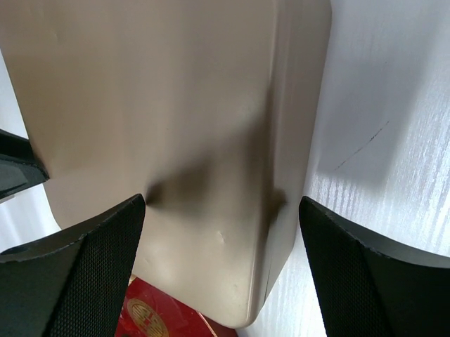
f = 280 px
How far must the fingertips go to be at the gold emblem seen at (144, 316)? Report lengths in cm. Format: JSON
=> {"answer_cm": 27.9}
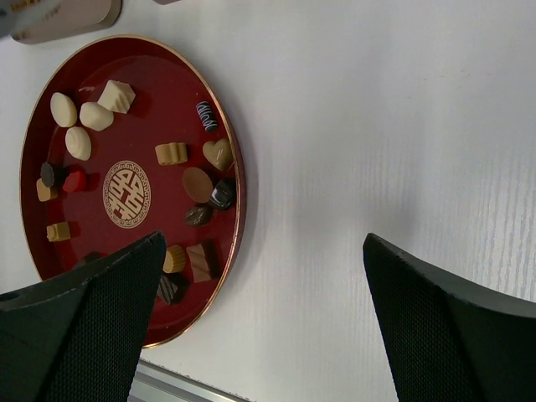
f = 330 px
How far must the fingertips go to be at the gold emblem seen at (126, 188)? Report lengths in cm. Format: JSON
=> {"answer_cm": 24.0}
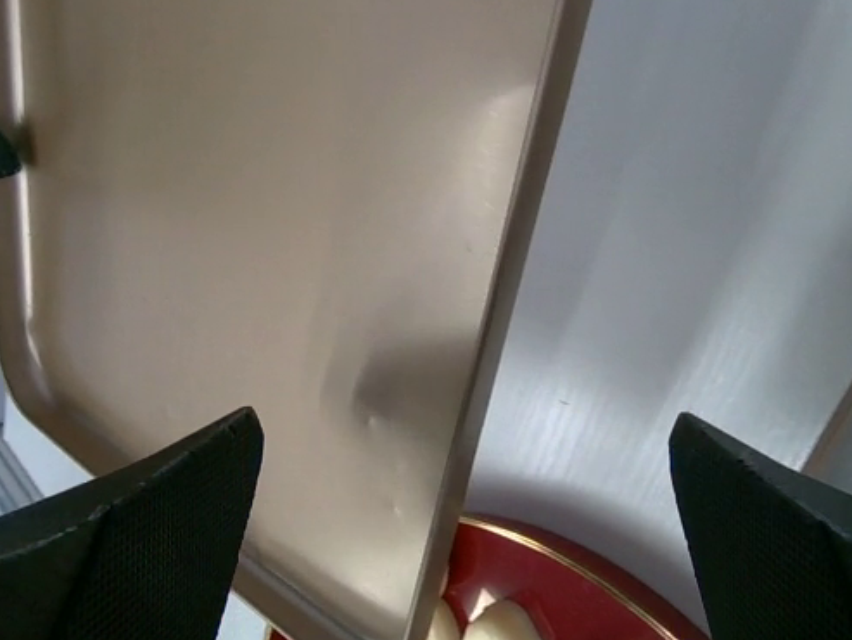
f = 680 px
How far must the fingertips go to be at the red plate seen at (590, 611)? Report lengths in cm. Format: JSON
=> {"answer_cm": 14.2}
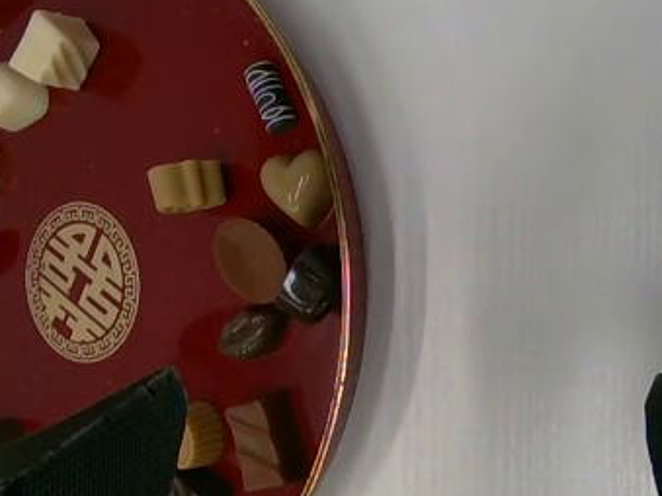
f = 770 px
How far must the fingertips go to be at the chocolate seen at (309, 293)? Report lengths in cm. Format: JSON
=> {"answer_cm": 11.6}
